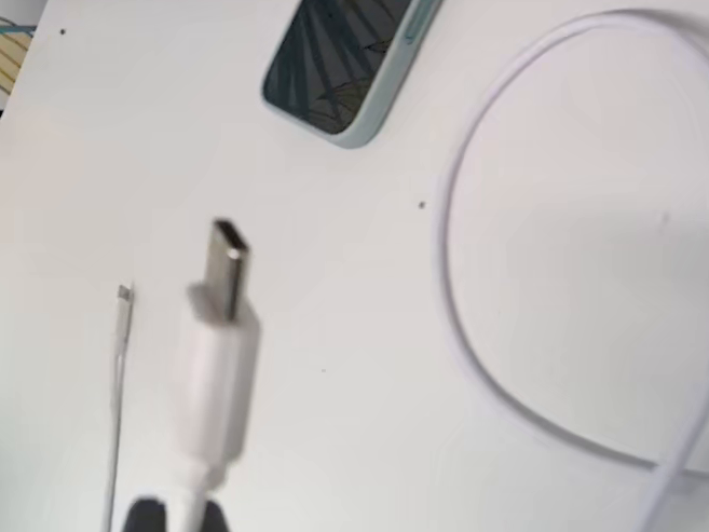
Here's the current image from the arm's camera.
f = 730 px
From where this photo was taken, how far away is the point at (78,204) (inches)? about 17 in
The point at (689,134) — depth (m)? about 0.20 m
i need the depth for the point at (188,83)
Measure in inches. about 15 in
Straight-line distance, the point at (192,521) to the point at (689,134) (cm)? about 16 cm
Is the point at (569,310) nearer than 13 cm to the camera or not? nope
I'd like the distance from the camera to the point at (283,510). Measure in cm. about 26 cm
